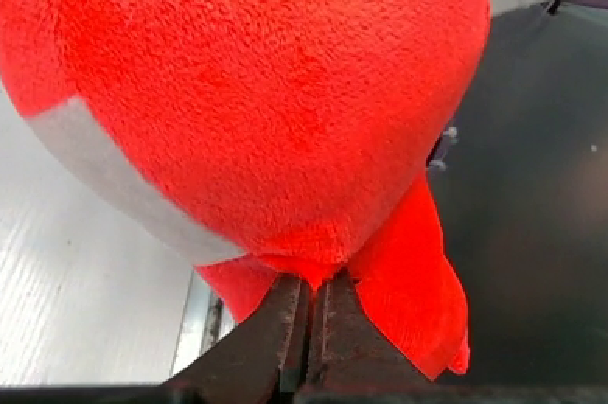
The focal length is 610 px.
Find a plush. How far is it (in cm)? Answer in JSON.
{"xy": [238, 13], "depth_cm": 10.0}
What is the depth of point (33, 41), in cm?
9.9
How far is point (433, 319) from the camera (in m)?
0.173
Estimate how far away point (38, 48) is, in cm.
9.9
